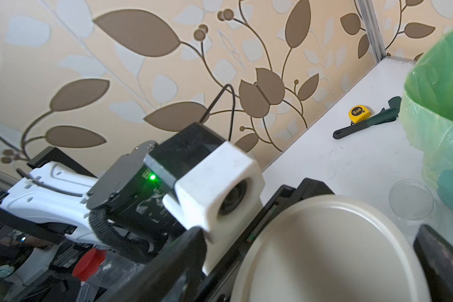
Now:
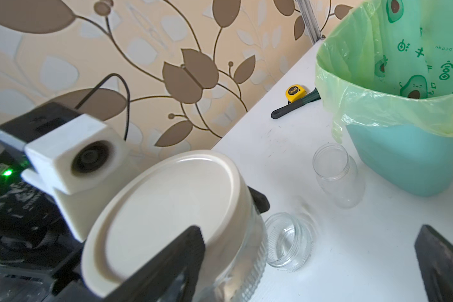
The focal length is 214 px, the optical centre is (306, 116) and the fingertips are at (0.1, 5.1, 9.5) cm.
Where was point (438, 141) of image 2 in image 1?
out of view
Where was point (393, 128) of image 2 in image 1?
out of view
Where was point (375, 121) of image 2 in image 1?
out of view
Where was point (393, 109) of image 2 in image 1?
out of view
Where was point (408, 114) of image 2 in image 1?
out of view
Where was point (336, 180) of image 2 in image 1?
[417, 223]
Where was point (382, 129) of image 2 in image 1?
out of view
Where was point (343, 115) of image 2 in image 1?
[442, 158]
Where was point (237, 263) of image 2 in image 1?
out of view
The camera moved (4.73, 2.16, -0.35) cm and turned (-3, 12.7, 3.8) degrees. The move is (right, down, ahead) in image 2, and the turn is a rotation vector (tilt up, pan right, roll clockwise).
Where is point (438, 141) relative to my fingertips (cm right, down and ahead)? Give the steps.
Same point in image 1: out of view, so can't triangulate
Depth by eye ~ 24.4 cm
Right of the camera ~ 15.0 cm
Down from the camera ~ 2.6 cm
Offset = (right, down, depth) - fingertips = (15.0, 2.6, 24.4) - (0.1, 5.1, 9.5) = (14.9, -2.5, 14.9) cm
Between the fingers? no
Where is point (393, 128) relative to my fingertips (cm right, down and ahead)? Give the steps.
Same point in image 1: out of view, so can't triangulate
Depth by eye ~ 25.8 cm
Right of the camera = (x - centre x) * depth / focal length = (393 - 306) * 25.8 / 214 = 10.5 cm
Down from the camera = (y - centre y) * depth / focal length = (128 - 116) * 25.8 / 214 = 1.4 cm
Offset = (right, down, depth) - fingertips = (10.5, 1.4, 25.8) - (0.1, 5.1, 9.5) = (10.4, -3.7, 16.3) cm
Between the fingers? no
